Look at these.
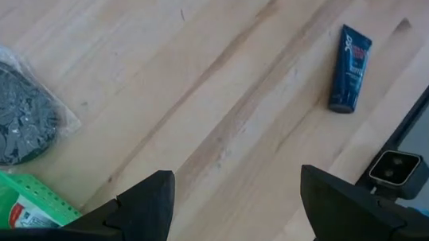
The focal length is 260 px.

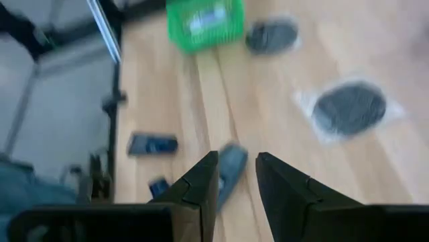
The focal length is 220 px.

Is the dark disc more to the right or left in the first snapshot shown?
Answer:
left
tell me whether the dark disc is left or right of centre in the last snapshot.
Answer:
right
